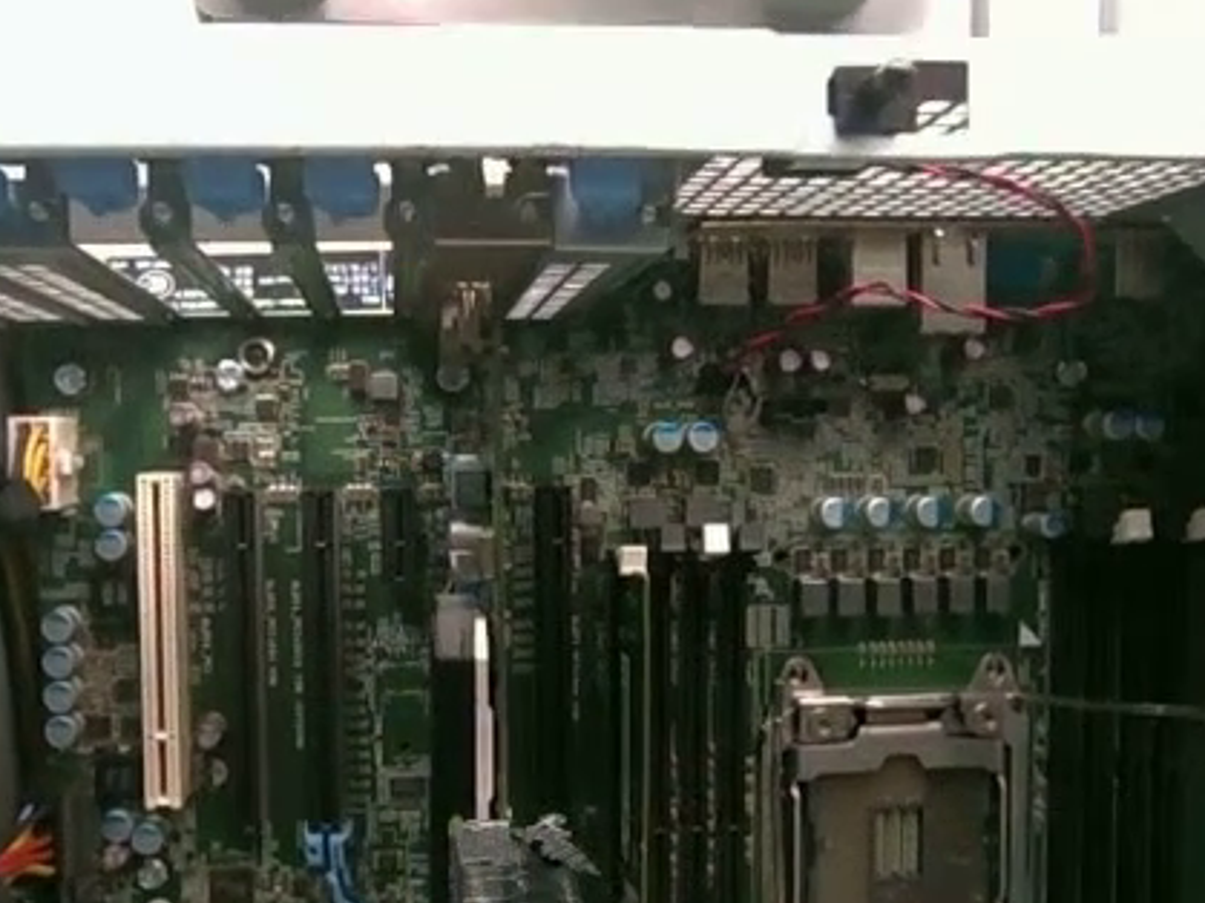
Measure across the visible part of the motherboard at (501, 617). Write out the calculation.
True size ≈ 27.6 cm
Edges: (40, 600), (1054, 639)
Size in pixels = √((1054 - 40)² + (639 - 600)²) = 1015 px
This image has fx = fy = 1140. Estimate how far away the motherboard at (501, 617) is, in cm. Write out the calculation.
Depth = focal length · true size / size in pixels = 1140 · 27.6 / 1015 = 31.0 cm
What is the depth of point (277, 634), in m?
0.300
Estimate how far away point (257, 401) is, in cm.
29.7
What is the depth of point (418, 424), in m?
0.301
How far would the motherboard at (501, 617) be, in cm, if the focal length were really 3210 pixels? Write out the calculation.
Depth = focal length · true size / size in pixels = 3210 · 27.6 / 1015 = 87.3 cm
